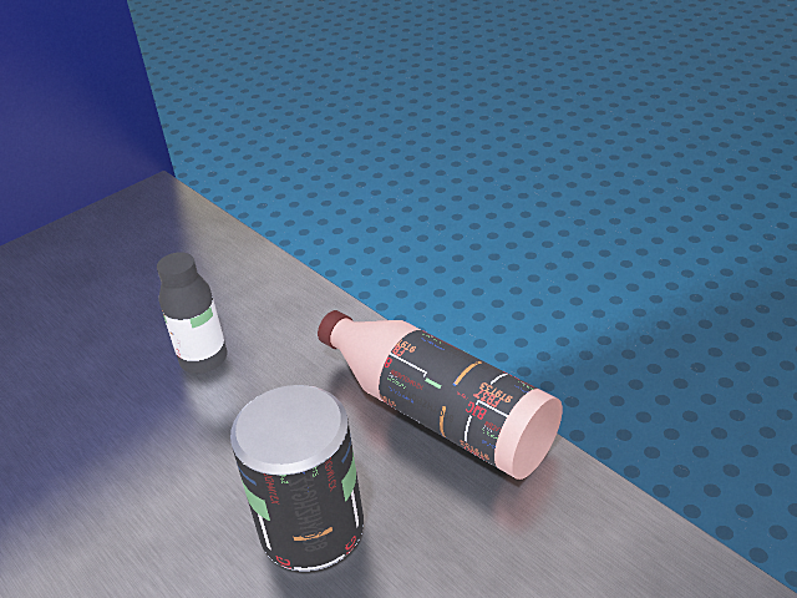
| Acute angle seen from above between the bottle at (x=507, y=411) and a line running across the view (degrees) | 40° |
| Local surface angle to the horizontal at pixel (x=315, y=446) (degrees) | 2° |
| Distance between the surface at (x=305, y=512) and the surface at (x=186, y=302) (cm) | 23 centimetres |
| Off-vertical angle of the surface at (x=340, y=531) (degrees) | 0° |
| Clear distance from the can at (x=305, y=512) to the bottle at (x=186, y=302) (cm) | 16 centimetres |
